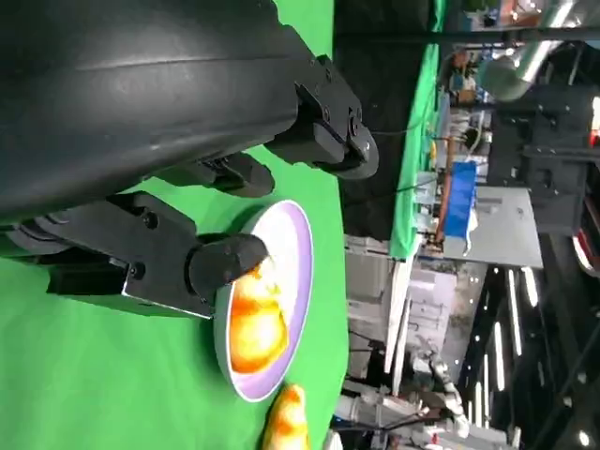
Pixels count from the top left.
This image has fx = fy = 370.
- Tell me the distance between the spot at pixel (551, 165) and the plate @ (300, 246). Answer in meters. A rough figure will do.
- about 2.3 m
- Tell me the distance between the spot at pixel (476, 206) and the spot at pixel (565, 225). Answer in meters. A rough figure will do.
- about 0.9 m
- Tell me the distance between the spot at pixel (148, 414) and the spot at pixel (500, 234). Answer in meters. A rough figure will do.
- about 1.5 m
